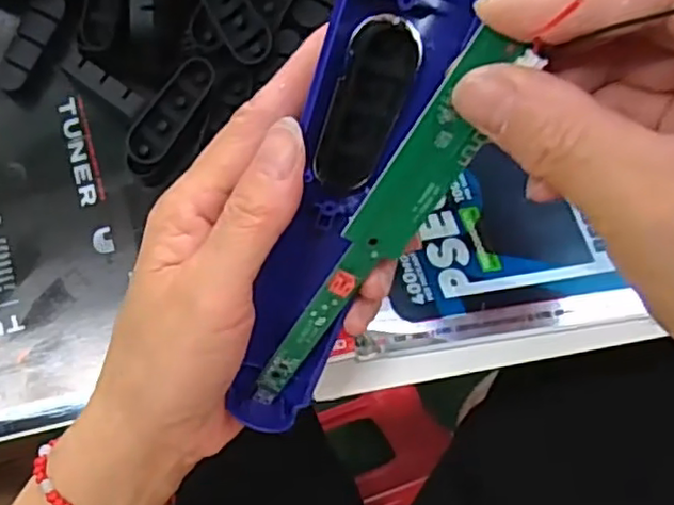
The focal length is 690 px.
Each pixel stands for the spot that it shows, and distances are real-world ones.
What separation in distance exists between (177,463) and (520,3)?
0.566ft

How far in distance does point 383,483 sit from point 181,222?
17.51 inches

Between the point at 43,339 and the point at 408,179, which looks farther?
the point at 43,339

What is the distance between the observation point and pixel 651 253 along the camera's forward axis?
182 millimetres

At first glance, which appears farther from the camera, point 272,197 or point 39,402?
point 39,402

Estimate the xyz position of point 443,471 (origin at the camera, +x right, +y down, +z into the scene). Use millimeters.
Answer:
(73, 159, 505)

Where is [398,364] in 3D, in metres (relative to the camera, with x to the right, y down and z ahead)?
(0.023, 0.048, 0.296)

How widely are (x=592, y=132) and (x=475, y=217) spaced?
0.121 meters

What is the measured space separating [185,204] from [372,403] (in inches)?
29.49

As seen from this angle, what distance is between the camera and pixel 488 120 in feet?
0.646

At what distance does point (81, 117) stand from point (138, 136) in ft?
0.122

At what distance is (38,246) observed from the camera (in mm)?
293

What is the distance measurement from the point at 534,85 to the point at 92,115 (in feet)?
0.643

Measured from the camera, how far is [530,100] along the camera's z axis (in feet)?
0.626

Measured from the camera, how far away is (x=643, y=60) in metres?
0.210

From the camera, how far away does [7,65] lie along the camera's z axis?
296mm

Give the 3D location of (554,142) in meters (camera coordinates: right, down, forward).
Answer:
(0.050, -0.025, 0.188)

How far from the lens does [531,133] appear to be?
7.54 inches

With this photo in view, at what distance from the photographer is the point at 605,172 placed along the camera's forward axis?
0.603ft

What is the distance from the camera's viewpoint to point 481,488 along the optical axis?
48.7 centimetres

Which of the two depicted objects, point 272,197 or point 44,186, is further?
point 44,186
